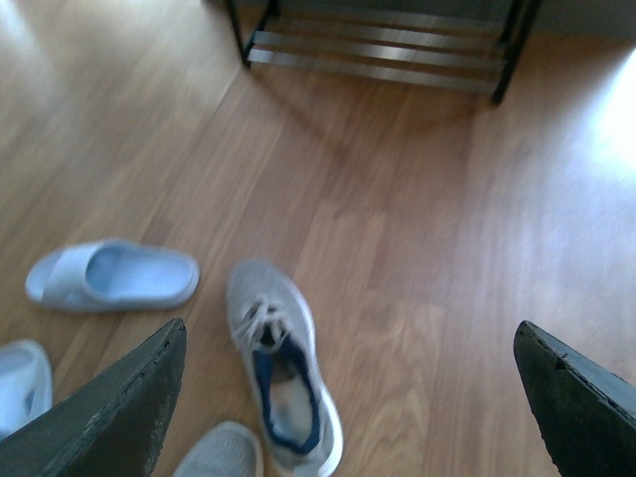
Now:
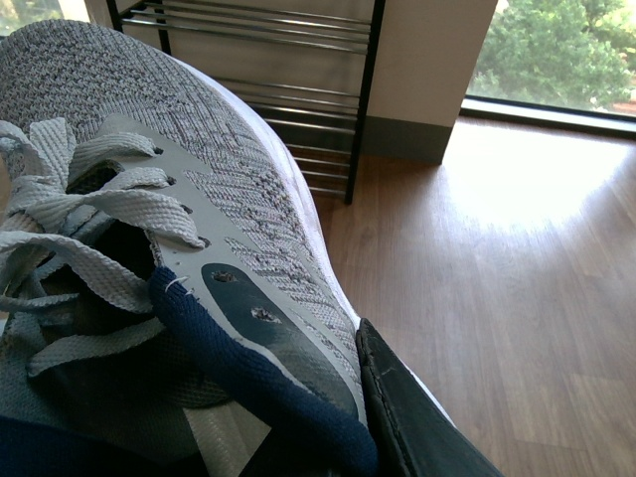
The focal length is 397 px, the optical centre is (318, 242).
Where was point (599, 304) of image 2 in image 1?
out of view
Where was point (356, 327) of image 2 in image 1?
on the gripper
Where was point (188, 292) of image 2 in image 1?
moved
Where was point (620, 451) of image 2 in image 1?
out of view
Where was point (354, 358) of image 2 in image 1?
on the gripper
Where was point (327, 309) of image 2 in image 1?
moved
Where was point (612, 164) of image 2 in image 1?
out of view
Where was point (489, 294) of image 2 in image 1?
out of view
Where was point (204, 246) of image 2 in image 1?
moved
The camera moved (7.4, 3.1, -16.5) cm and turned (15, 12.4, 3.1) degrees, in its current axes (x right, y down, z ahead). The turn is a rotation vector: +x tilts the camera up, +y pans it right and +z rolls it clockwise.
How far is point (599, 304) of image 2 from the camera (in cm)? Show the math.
In image 1: out of view, so can't triangulate
Depth by eye ≈ 80.5 cm
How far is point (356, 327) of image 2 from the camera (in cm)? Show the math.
In image 1: it moves with the camera, so can't triangulate
Depth by eye ≈ 8.9 cm
